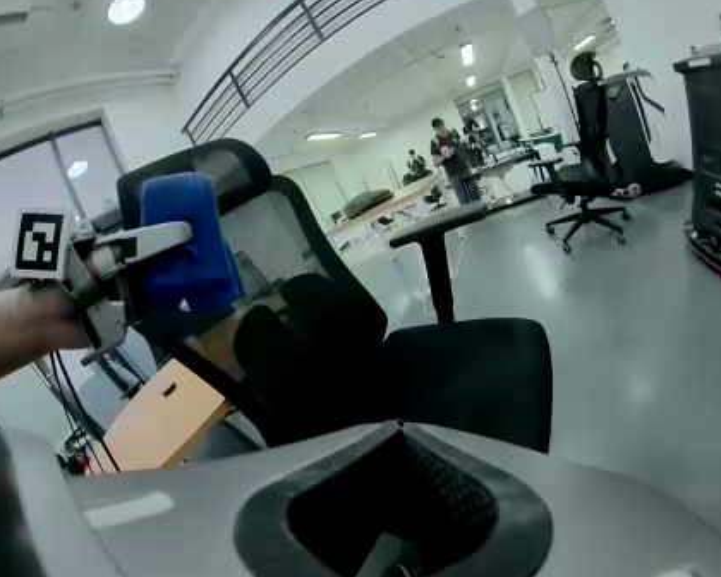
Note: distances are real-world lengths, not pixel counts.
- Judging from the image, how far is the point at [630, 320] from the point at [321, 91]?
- approximately 4.00 meters
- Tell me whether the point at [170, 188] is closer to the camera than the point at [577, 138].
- yes
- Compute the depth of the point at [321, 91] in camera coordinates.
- approximately 3.06 meters
